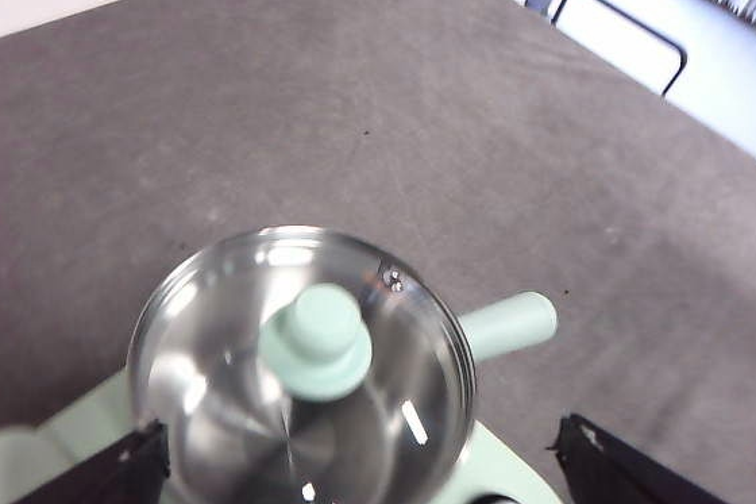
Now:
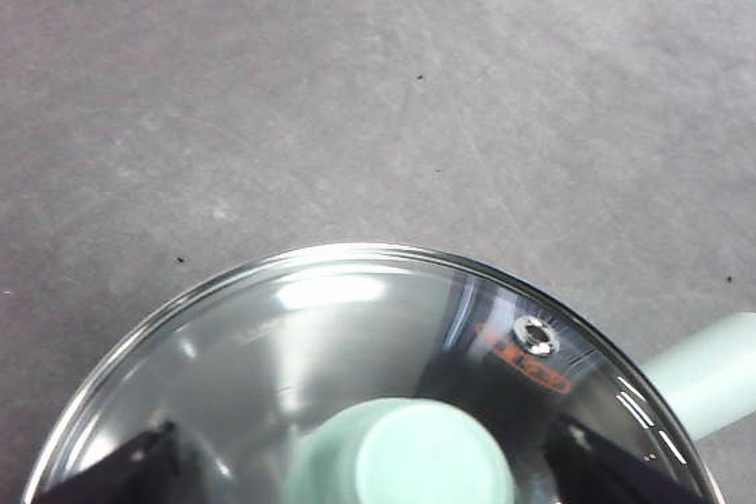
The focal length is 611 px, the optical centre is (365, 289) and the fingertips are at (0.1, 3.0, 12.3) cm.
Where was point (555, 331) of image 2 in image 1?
[406, 281]
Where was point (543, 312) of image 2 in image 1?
[401, 271]
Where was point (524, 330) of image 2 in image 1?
[389, 278]
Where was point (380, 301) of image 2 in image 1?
[317, 264]
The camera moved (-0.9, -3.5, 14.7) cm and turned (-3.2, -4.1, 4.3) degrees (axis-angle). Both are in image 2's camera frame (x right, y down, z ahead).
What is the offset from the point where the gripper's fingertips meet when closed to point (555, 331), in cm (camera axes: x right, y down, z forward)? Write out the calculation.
Same point in image 1: (406, 281)
Lens distortion: small
Corrected for the turn = (406, 281) rotated by (3.2, 4.1, -4.3) degrees = (448, 242)
Shift in x = 448 - 555 = -107 px
Pixels from centre = 448 - 365 = 83 px
Depth = (focal length * move right - pixels from centre * move ahead) / shift = (611 * (-0.9) - 83 * 14.7) / (-107) = (-549.9 - 1220.1) / (-107) = -1770 / (-107) = 16.5 cm
Right of the camera = (x - centre x) * depth / focal length = (555 - 365) * 16.5 / 611 = 5.1 cm
Down from the camera = (y - centre y) * depth / focal length = (331 - 289) * 16.5 / 611 = 1.1 cm
Offset = (right, down, depth) - fingertips = (5.1, 1.1, 16.5) - (0.1, 3.0, 12.3) = (5.0, -1.9, 4.2) cm
If I closed now, would that point be between the fingertips? no
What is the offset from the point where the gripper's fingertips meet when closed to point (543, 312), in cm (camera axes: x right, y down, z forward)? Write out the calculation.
Same point in image 1: (401, 271)
Lens distortion: small
Corrected for the turn = (401, 271) rotated by (3.2, 4.1, -4.3) degrees = (443, 232)
Shift in x = 443 - 543 = -100 px
Pixels from centre = 443 - 365 = 78 px
Depth = (focal length * move right - pixels from centre * move ahead) / shift = (611 * (-0.9) - 78 * 14.7) / (-100) = (-549.9 - 1146.6) / (-100) = -1696.5 / (-100) = 17.0 cm
Right of the camera = (x - centre x) * depth / focal length = (543 - 365) * 17.0 / 611 = 5.0 cm
Down from the camera = (y - centre y) * depth / focal length = (312 - 289) * 17.0 / 611 = 0.6 cm
Offset = (right, down, depth) - fingertips = (5.0, 0.6, 17.0) - (0.1, 3.0, 12.3) = (4.9, -2.4, 4.7) cm
If I closed now, would that point be between the fingertips? no
